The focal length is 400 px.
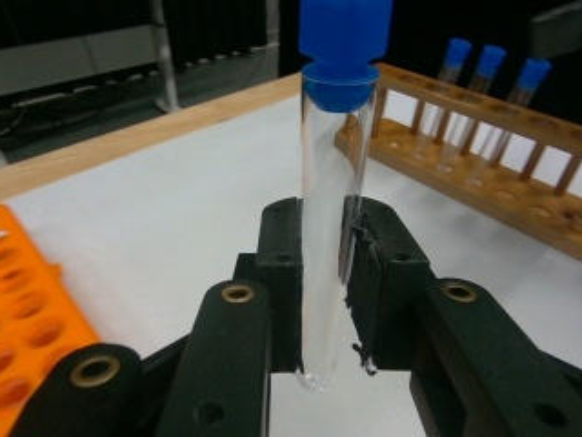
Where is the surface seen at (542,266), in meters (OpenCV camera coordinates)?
(0.195, 0.037, 0.305)

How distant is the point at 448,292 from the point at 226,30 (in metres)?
2.585

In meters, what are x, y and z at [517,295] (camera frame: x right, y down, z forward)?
(0.161, 0.055, 0.281)

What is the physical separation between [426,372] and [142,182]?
34.2 cm

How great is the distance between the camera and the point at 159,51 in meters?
1.658

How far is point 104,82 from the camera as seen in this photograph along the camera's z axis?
200.7 cm

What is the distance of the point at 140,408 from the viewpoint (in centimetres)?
6.0

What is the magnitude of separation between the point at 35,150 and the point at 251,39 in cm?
150.4

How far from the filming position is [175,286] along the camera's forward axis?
0.274 metres

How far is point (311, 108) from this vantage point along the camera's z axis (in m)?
0.065

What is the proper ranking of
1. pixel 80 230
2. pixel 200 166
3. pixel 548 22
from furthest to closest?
1. pixel 200 166
2. pixel 80 230
3. pixel 548 22

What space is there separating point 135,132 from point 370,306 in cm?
47.0

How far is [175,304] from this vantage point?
262 millimetres

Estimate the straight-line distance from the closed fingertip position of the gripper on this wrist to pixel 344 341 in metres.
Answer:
0.153

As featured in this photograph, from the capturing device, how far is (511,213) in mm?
334

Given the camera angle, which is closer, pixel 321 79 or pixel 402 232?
pixel 321 79

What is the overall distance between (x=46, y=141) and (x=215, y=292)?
1.872 metres

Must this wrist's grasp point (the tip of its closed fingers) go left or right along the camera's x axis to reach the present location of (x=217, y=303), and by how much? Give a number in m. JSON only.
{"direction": "left", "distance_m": 0.022}

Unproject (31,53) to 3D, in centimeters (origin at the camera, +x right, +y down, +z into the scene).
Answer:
(-93.5, -59.4, 139.6)

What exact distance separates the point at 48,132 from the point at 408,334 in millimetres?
1962

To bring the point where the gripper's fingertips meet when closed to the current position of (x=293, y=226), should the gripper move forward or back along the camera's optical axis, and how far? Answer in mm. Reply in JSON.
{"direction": "back", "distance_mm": 23}

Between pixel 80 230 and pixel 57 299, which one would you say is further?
pixel 80 230

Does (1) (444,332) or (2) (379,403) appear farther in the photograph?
(2) (379,403)

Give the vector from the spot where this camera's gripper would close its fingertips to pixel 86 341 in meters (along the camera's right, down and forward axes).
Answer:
(-0.107, 0.052, 0.072)

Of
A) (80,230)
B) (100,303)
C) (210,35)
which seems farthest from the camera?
(210,35)

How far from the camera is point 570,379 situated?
64 mm

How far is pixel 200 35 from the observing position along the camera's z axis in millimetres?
2247
